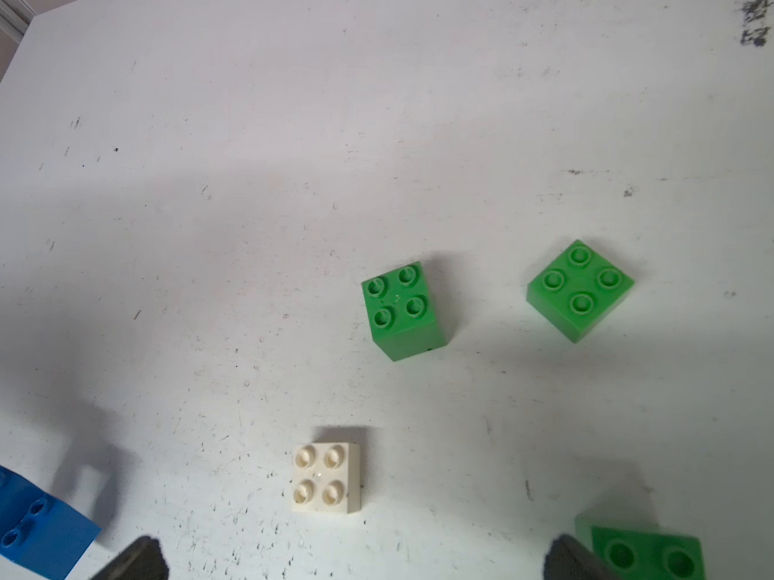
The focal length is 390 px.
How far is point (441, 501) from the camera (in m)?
0.194
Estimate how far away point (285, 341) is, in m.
0.255
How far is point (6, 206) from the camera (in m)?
0.443
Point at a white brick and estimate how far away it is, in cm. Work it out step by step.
Pixel: (326, 478)
Opposite edges: (294, 478), (360, 478)
Apparent size = 360 - 294 = 66 px
True size ≈ 3.4 cm
Distance = focal length · true size / apparent size = 390 · 3.4 / 66 = 20.1 cm
